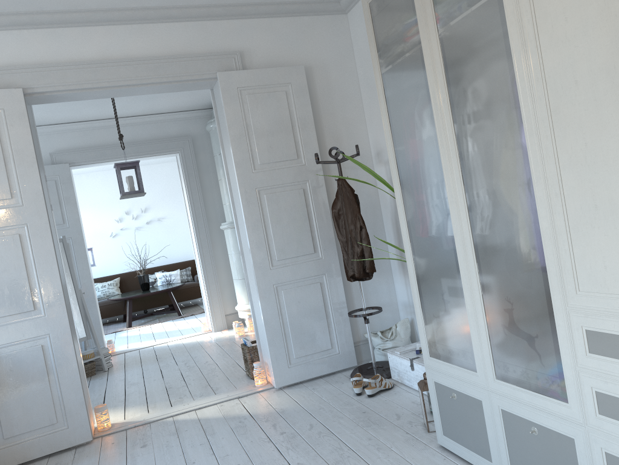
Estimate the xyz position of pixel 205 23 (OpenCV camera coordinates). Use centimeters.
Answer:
(-76, -159, 390)

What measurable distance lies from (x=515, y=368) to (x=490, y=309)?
19.1 inches

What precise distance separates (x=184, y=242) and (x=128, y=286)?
138cm

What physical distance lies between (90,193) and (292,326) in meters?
7.51

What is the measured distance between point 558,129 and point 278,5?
9.74 ft

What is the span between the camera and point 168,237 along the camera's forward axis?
10.6 meters

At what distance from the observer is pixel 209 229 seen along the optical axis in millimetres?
6899

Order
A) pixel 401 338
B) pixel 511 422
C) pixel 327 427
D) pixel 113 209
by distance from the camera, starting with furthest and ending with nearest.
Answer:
pixel 113 209
pixel 401 338
pixel 327 427
pixel 511 422

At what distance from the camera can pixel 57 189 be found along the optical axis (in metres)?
6.23

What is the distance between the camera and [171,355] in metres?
5.87

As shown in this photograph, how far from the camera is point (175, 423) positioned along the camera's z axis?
3625 millimetres

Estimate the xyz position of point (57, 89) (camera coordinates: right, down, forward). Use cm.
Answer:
(-166, -101, 354)

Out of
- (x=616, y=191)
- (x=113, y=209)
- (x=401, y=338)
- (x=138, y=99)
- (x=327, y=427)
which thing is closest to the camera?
(x=616, y=191)

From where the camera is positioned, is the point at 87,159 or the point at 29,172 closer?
the point at 29,172

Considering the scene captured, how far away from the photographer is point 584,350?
1.63m

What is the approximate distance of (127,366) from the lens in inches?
226

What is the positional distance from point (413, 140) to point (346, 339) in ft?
6.59

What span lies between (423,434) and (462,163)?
8.41 feet

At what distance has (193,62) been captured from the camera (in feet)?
12.6

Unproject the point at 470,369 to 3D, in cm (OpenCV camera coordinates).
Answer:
(136, 107, 453)

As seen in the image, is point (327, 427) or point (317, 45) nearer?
point (327, 427)

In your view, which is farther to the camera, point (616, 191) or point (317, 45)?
point (317, 45)

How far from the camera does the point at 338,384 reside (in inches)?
151
